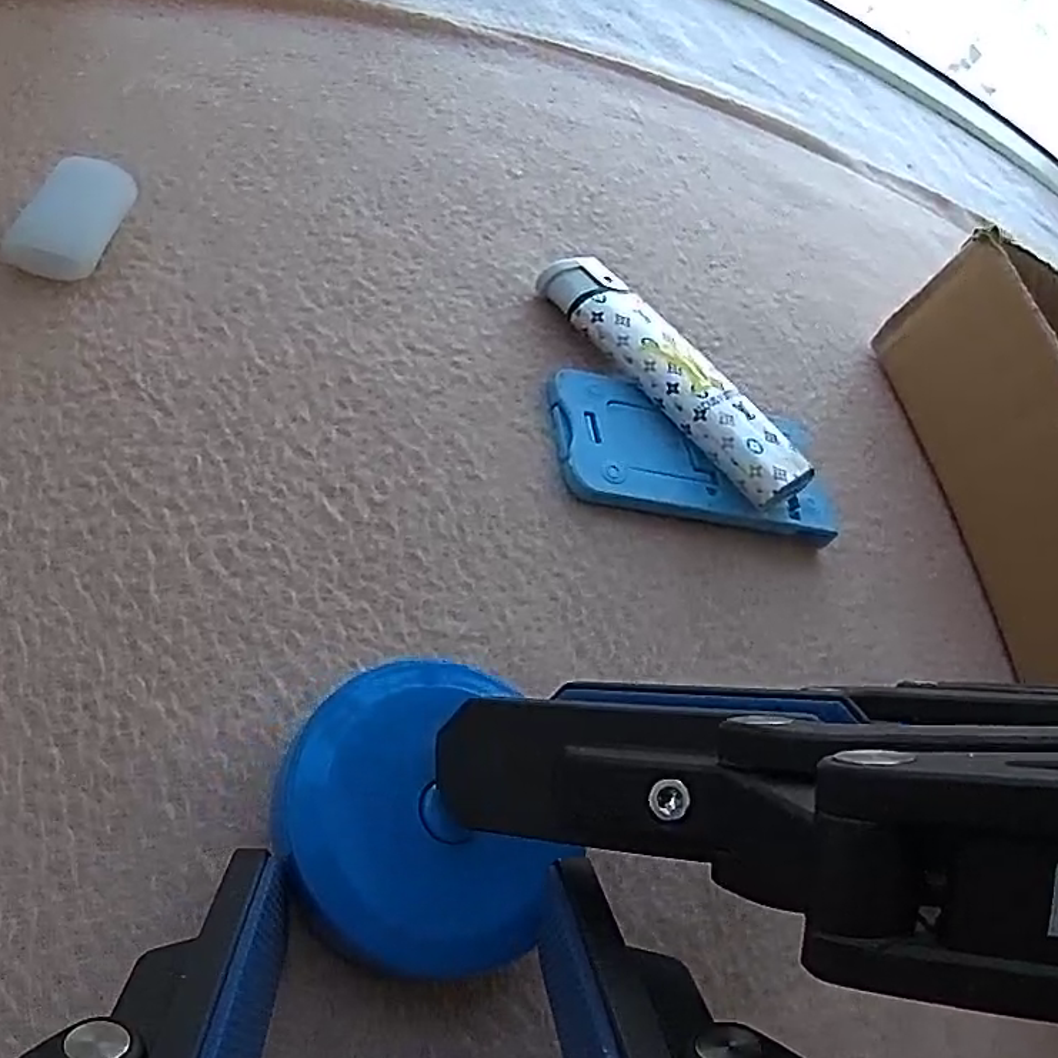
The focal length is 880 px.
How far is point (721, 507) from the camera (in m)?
0.193
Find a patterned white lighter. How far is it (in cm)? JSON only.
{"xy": [673, 383], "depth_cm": 19.2}
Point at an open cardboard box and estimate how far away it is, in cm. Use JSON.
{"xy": [1021, 469], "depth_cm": 21.6}
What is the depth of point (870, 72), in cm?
50.0
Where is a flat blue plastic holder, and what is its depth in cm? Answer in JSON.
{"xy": [634, 464], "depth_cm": 19.0}
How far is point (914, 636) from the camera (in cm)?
21.3
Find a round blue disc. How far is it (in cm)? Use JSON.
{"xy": [391, 885], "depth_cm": 12.0}
